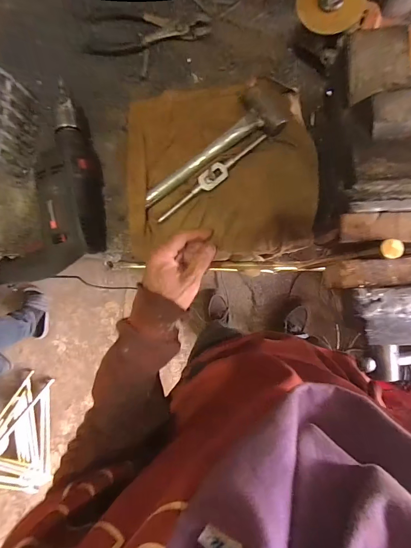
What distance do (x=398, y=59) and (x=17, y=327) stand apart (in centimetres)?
139.6

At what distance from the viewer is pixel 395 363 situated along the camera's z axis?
0.329m

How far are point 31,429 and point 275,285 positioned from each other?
1278mm

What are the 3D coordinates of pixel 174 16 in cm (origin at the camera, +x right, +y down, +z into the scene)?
(-4.7, -39.2, 44.8)

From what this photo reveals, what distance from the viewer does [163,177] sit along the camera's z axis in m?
0.463

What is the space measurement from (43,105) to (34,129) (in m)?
0.043

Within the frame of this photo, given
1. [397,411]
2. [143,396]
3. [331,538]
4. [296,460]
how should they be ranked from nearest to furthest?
1. [331,538]
2. [296,460]
3. [143,396]
4. [397,411]

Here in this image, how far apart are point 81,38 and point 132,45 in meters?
0.086

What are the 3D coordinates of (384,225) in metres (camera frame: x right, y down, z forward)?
(0.147, -0.040, 0.241)

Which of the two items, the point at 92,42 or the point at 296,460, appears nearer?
the point at 296,460

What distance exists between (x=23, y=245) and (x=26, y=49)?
1.066ft

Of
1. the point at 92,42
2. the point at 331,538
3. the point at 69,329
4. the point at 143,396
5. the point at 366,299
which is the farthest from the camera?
the point at 69,329

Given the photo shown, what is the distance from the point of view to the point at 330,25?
36.7cm

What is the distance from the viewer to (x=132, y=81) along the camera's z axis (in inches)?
18.59

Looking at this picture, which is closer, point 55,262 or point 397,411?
point 55,262

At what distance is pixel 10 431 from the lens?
130.3 centimetres

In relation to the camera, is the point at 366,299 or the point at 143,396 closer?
the point at 366,299

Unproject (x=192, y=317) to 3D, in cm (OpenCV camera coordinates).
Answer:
(-5.7, 18.4, 125.9)

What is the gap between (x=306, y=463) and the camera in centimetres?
19.1

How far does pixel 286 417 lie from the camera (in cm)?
21.7

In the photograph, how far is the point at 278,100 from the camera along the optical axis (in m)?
0.430

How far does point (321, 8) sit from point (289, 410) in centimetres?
45.9

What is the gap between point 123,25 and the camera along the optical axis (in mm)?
456
